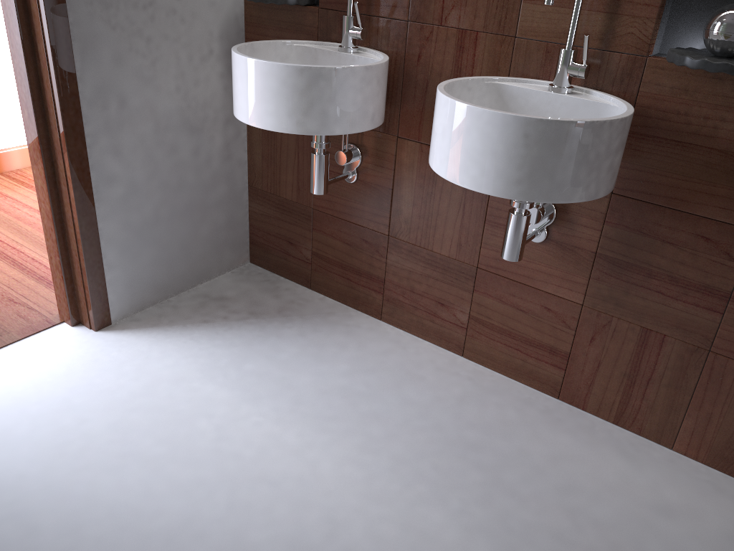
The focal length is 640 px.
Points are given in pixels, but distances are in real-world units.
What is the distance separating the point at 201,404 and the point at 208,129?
3.00 ft

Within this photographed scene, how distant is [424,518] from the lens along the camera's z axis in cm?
143

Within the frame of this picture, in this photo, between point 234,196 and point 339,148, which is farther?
point 234,196

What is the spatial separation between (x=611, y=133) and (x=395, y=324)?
1064mm

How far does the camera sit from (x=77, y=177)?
177cm

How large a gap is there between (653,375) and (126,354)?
4.86 ft

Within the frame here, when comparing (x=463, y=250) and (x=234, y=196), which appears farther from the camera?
(x=234, y=196)

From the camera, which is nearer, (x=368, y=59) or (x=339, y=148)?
(x=368, y=59)

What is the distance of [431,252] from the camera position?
193cm

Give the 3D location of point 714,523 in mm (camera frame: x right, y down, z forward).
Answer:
(805, 574, 1474)

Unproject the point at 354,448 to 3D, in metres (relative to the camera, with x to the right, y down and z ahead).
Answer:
(-0.03, 0.44, 1.61)

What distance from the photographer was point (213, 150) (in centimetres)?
214

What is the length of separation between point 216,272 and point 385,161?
2.68 ft

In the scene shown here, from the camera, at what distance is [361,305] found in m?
2.19

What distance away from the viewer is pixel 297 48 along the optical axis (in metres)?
1.85

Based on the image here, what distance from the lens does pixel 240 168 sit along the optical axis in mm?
2270

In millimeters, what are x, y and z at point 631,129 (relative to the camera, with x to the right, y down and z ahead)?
(612, -337, 1469)

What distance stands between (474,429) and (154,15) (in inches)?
57.4

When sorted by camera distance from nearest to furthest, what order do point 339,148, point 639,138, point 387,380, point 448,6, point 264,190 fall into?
point 639,138 < point 448,6 < point 387,380 < point 339,148 < point 264,190

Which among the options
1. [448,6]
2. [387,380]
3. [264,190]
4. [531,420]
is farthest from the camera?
[264,190]

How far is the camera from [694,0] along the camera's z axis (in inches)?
55.5

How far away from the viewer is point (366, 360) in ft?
6.41

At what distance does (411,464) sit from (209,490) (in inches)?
19.1
